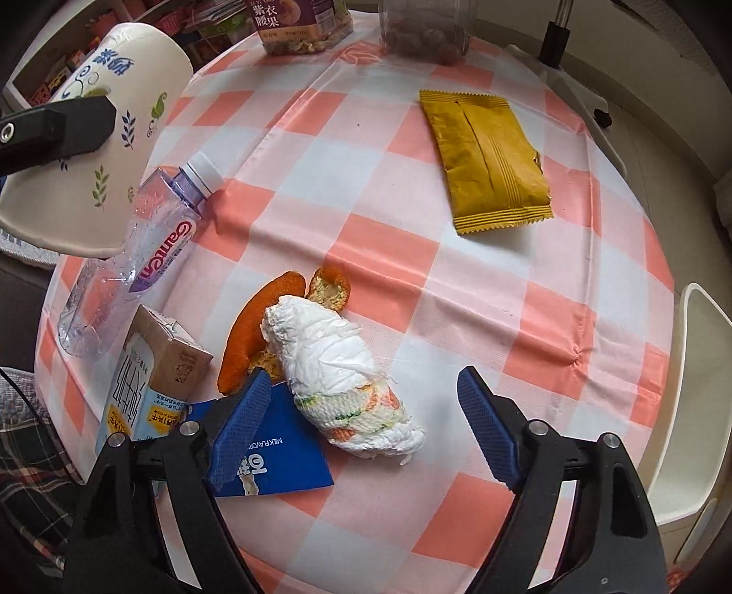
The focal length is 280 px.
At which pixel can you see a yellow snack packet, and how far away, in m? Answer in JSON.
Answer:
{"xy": [490, 156], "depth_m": 0.141}

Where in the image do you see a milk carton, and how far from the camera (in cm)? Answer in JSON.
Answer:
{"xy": [147, 389], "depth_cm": 10.2}

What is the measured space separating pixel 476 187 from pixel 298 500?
202 mm

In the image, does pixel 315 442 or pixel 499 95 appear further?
pixel 499 95

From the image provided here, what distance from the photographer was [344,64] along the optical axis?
208 mm

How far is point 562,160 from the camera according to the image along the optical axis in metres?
0.160

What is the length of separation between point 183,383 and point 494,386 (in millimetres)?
162

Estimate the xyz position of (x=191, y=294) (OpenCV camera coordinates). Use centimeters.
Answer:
(-11.5, -0.2, 16.1)

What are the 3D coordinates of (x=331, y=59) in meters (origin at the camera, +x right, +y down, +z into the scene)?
(-0.036, -0.251, 0.215)

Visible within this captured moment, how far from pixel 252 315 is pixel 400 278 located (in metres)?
0.079

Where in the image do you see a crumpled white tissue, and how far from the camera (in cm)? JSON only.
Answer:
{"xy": [339, 366], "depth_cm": 10.6}

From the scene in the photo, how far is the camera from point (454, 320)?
140 mm

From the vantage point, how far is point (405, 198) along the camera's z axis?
6.39 inches

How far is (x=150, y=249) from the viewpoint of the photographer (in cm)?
14.0

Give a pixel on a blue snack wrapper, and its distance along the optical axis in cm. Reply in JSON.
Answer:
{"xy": [279, 462], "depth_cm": 11.2}

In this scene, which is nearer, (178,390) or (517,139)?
(178,390)

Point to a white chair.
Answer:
[686,411]

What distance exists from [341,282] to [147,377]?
11.5 cm

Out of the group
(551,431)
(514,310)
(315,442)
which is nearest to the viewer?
(551,431)

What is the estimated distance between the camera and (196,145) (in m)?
0.202

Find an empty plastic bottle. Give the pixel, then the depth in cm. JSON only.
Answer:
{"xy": [151, 247], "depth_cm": 14.0}

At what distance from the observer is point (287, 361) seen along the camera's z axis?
110 millimetres

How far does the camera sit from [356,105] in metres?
0.190
